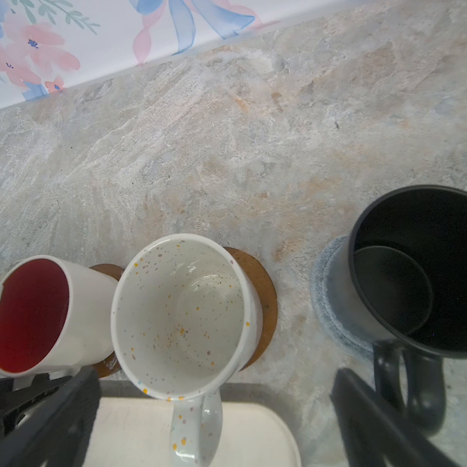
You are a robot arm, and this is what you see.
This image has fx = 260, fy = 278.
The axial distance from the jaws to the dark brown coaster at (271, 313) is 11.3 cm.
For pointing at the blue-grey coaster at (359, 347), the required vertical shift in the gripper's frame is down.
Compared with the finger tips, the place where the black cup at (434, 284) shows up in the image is higher.
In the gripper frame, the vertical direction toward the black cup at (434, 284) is down.
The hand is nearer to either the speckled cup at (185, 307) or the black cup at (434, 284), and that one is the speckled cup.
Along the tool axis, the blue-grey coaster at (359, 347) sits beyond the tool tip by 8.6 cm.
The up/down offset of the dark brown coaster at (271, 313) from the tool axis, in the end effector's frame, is 7.5 cm down.
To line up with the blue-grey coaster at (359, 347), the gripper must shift right.
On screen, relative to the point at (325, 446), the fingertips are higher.
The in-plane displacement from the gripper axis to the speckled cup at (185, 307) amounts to 2.6 cm left and 7.9 cm down.
